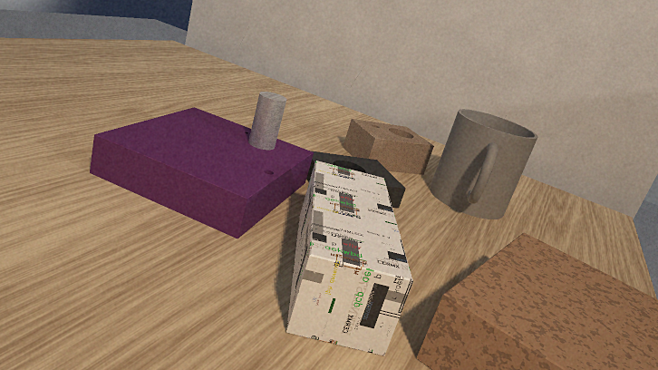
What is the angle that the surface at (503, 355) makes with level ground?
90 degrees.

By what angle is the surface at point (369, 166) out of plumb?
89 degrees.

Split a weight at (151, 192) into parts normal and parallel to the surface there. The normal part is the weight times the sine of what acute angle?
0 degrees.

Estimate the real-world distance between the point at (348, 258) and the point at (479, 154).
0.280 m.

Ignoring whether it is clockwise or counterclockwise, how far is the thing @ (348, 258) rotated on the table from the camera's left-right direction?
90 degrees.

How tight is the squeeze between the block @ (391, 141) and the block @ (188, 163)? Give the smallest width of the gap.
0.107 m.

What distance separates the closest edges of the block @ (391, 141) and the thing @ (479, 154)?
0.022 m.

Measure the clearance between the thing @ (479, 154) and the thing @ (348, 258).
0.121 m.

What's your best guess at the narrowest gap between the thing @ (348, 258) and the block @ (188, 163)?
0.022 m.

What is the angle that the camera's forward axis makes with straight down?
68 degrees.

